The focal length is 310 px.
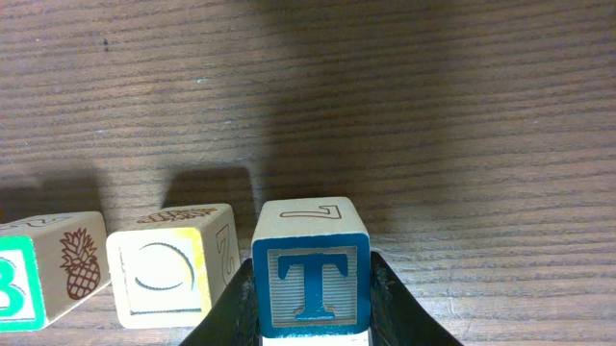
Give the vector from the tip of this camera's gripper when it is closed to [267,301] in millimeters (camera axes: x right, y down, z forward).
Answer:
(-10, -2, -15)

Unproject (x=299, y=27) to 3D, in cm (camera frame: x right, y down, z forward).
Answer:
(-0.2, -5.0, 10.8)

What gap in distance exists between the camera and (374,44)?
4.19 inches

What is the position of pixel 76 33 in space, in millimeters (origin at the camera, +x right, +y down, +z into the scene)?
(-84, -51, 114)

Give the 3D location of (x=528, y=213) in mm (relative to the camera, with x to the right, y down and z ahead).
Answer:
(79, 15, 109)

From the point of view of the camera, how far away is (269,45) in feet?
0.358

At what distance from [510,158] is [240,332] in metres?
0.102

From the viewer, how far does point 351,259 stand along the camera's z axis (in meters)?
0.078

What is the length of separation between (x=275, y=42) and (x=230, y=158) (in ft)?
0.144

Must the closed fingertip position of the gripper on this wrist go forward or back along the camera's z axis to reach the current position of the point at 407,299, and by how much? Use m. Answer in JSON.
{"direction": "back", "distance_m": 0.027}

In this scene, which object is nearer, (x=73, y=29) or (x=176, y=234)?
(x=176, y=234)

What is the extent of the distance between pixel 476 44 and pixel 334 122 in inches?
2.13

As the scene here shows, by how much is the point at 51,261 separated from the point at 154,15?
0.089m

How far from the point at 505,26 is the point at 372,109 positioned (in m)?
0.051

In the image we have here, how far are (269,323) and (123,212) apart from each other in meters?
0.077

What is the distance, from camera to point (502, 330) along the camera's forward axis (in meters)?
0.114

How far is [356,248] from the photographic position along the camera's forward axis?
78 millimetres

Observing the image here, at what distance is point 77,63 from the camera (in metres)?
0.115

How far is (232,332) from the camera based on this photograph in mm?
59

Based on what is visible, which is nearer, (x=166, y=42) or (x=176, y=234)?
(x=176, y=234)

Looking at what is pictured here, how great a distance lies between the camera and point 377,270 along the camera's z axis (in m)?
0.081

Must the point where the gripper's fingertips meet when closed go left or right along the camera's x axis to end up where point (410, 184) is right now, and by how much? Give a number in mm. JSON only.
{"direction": "right", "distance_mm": 38}

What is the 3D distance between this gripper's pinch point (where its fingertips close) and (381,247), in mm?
35

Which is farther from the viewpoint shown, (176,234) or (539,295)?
(539,295)

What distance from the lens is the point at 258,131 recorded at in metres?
0.113
